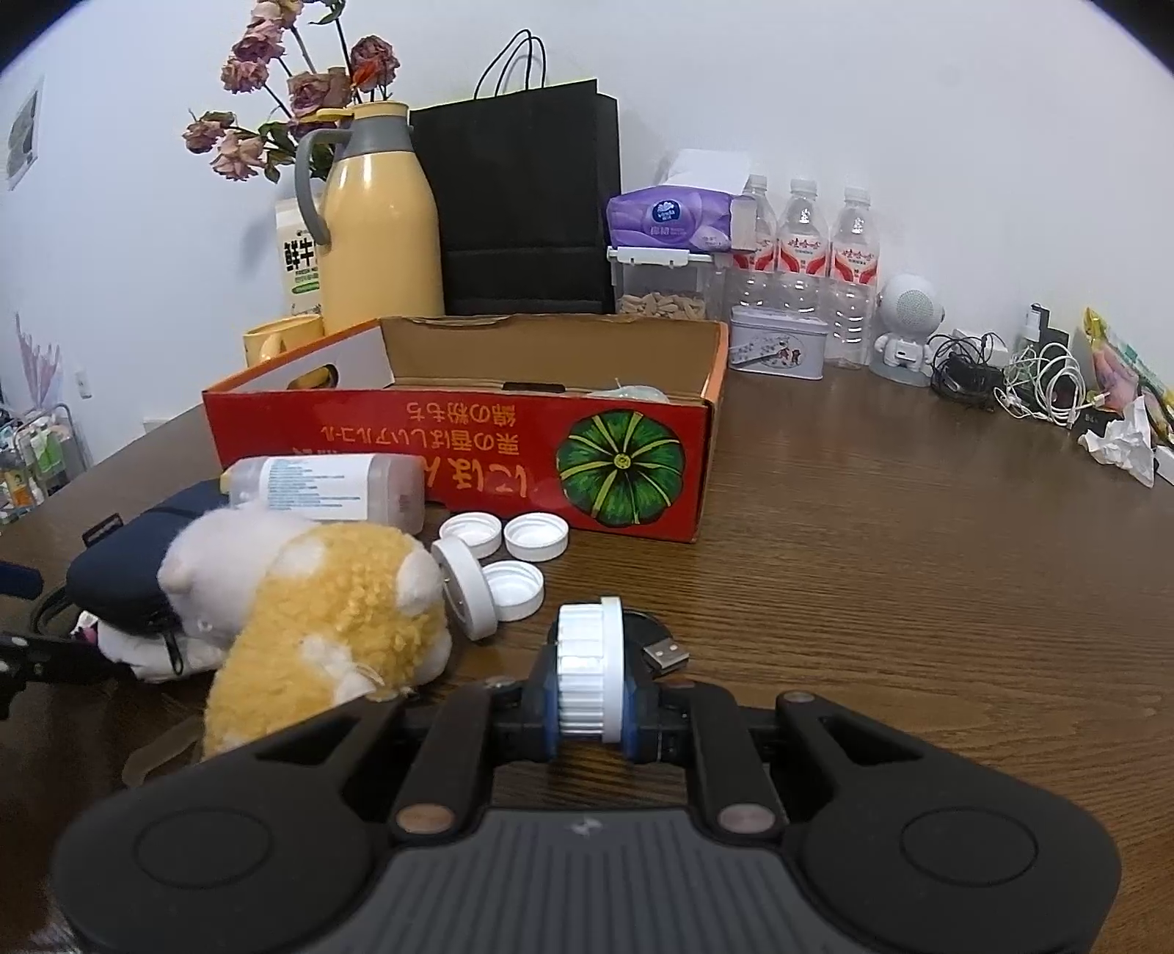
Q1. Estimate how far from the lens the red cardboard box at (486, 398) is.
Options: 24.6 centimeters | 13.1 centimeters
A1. 24.6 centimeters

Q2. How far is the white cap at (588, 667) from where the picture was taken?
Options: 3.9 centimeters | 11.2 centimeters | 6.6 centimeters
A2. 11.2 centimeters

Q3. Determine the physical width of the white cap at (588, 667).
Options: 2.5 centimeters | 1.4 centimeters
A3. 1.4 centimeters

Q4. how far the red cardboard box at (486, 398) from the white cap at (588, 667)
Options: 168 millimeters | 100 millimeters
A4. 168 millimeters

